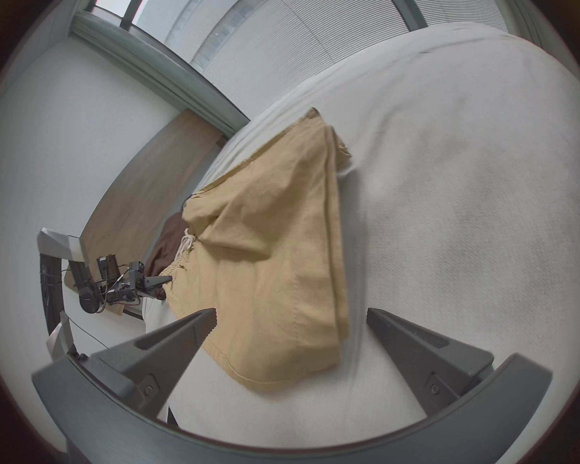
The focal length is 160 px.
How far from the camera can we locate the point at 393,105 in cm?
15.7

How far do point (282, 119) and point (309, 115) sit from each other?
219 mm

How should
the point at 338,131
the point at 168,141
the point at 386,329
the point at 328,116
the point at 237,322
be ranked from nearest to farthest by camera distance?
the point at 386,329, the point at 237,322, the point at 338,131, the point at 328,116, the point at 168,141

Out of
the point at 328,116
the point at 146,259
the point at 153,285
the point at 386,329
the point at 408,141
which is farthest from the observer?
the point at 146,259

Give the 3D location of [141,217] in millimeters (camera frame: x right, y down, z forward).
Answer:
(-876, -81, 746)

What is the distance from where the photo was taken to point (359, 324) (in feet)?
0.295

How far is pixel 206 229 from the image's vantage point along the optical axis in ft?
0.872

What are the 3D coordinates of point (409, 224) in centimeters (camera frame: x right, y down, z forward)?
(8.3, -0.5, 9.7)

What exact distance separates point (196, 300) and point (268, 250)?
0.181 metres

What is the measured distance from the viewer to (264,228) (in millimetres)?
165

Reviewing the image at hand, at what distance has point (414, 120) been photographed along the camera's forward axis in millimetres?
125

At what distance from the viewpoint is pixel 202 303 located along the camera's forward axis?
0.220 meters

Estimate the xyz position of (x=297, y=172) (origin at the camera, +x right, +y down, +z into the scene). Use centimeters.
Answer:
(0.7, -4.9, 12.9)

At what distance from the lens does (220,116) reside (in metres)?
1.091

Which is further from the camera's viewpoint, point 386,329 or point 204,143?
point 204,143

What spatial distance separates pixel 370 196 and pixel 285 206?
0.074m

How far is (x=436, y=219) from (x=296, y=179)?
0.352 feet

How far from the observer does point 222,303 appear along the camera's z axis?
0.602 feet

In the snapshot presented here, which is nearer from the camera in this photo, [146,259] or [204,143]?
[146,259]

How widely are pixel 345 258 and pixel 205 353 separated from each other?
20.3cm

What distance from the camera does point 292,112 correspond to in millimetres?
427

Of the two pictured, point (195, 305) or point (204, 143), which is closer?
point (195, 305)

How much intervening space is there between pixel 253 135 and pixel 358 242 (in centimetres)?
68.1
